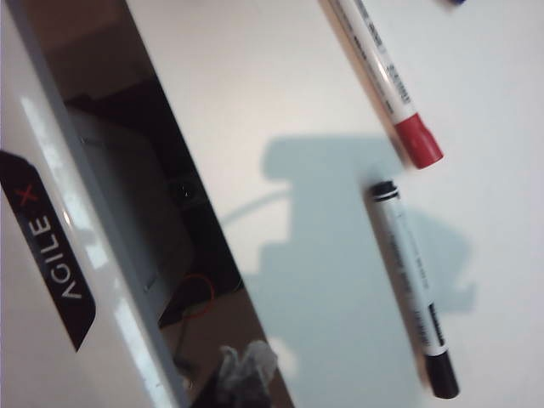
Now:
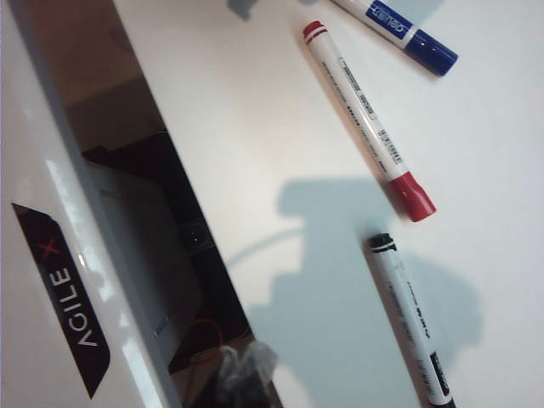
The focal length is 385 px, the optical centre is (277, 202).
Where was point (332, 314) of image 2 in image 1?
[329, 266]
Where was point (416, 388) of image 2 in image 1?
[412, 340]
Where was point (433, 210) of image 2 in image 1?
[440, 156]
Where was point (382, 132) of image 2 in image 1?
[391, 66]
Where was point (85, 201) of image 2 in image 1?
[63, 144]
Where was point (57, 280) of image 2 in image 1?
[37, 230]
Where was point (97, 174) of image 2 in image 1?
[80, 122]
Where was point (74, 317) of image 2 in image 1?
[56, 268]
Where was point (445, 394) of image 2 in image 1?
[441, 345]
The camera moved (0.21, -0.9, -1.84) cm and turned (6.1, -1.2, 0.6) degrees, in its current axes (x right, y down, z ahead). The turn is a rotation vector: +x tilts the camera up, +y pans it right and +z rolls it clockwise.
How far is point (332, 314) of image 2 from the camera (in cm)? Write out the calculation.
Same point in image 1: (329, 266)
Lens distortion: small
With the camera's turn undone = (329, 266) rotated by (-6.1, 1.2, -0.6) degrees = (339, 309)
Shift in x = 339 − 332 = 7 px, too small to triangulate
Depth ≈ 26.4 cm
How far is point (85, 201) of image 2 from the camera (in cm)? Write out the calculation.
Same point in image 1: (63, 144)
Lens distortion: small
With the camera's turn undone = (63, 144) rotated by (-6.1, 1.2, -0.6) degrees = (75, 188)
Shift in y = 188 − 201 = -13 px
Pixels from centre = 188 − 202 = -14 px
Depth = (focal length × move down − pixels from centre × move ahead) ÷ shift = (385 × (-0.9) − (-14) × (-1.84)) ÷ (-13) = (-346.5 − 25.76) ÷ (-13) = -372.26 ÷ (-13) = 28.6 cm
